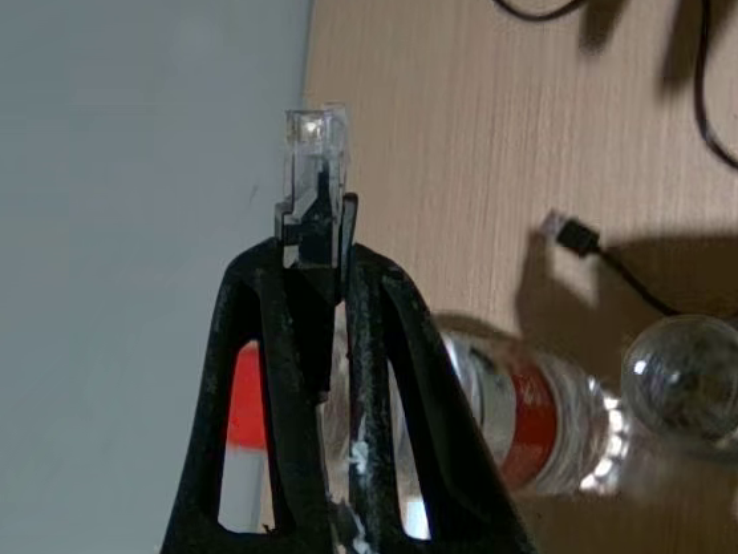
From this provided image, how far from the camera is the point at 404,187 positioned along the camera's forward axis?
0.522m

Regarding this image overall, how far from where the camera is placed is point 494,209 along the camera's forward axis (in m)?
0.479

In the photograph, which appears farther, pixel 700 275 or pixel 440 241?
pixel 440 241

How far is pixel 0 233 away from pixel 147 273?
0.310ft

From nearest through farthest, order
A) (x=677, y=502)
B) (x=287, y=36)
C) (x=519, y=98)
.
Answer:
(x=677, y=502), (x=519, y=98), (x=287, y=36)

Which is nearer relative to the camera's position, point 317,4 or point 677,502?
point 677,502

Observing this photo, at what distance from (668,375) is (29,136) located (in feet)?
1.052

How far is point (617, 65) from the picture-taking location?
450 millimetres

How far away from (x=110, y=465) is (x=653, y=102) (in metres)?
0.333

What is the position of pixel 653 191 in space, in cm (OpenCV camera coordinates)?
(12.8, -3.9, 42.5)

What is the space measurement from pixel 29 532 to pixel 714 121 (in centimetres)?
38.3

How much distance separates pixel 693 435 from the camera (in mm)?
324

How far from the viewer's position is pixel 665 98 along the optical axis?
430mm

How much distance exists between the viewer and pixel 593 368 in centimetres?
42.6

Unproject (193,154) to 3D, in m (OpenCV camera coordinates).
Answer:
(-0.108, -0.074, 0.519)

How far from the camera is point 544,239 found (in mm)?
456

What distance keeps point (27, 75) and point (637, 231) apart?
312 millimetres

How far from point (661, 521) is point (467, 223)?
0.181 meters

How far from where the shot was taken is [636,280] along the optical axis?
420 millimetres

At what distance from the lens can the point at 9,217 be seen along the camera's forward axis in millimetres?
422

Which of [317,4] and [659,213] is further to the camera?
[317,4]

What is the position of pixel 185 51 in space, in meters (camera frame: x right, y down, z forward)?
(-0.113, -0.137, 0.519)

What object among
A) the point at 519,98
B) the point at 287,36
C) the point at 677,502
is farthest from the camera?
the point at 287,36
